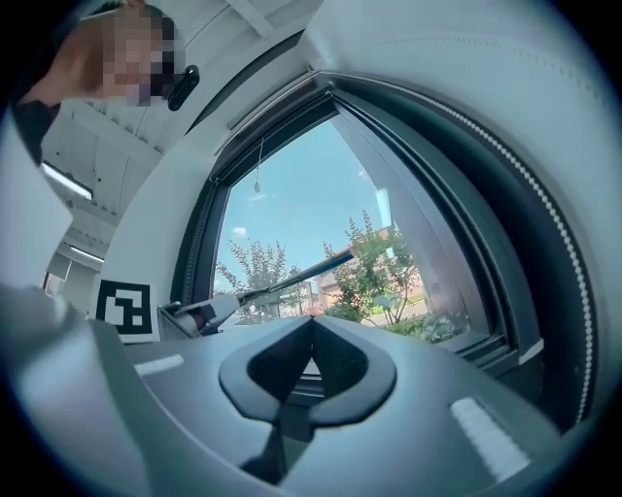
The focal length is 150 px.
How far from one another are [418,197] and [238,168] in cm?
70.0

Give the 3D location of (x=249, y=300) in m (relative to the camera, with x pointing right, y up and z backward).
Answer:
(-0.109, -0.094, -0.226)

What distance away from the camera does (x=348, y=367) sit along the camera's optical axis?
0.07 meters

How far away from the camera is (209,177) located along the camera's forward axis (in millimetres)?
620

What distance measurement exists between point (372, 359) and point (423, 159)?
21.1 centimetres

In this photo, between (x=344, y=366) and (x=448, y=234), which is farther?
(x=448, y=234)

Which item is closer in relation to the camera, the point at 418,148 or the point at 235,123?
the point at 418,148

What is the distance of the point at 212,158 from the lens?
68.0 centimetres

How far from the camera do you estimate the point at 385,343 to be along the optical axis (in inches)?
2.56

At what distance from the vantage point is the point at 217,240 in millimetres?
542

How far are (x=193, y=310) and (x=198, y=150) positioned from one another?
2.940 feet

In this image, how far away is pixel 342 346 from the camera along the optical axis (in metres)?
0.07

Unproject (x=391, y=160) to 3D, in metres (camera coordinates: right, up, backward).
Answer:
(0.142, 0.155, -0.232)

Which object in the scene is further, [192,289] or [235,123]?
[235,123]

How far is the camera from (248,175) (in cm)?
64.2

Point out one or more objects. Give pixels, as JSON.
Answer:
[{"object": "blade", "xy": [311, 272]}]

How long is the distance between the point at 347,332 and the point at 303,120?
2.169 feet

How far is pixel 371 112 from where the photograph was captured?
0.719 feet
